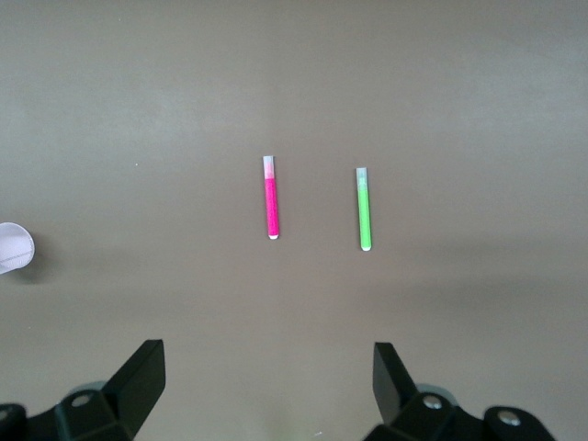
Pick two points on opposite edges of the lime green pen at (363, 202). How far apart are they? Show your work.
Actual span ~ 13.4 cm
Edge pixels: (361, 167), (366, 251)
Span in pixels = sqrt((366 - 361)**2 + (251 - 167)**2) = 84 px
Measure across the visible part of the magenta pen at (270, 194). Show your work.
Actual span ~ 13.3 cm
Edge pixels: (268, 156), (274, 239)
Span in pixels = sqrt((274 - 268)**2 + (239 - 156)**2) = 83 px
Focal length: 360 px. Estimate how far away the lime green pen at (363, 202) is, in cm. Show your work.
Depth = focal length * actual span / span in pixels = 360 * 13.4 / 84 = 57.4 cm
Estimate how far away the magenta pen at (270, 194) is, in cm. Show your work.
Depth = focal length * actual span / span in pixels = 360 * 13.3 / 83 = 57.7 cm
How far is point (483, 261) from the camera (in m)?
0.57
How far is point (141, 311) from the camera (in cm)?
62.2
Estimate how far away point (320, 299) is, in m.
0.60
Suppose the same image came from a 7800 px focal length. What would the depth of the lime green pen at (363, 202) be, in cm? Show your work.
Depth = focal length * actual span / span in pixels = 7800 * 13.4 / 84 = 1244.3 cm
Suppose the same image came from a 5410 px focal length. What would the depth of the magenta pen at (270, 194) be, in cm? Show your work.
Depth = focal length * actual span / span in pixels = 5410 * 13.3 / 83 = 866.9 cm
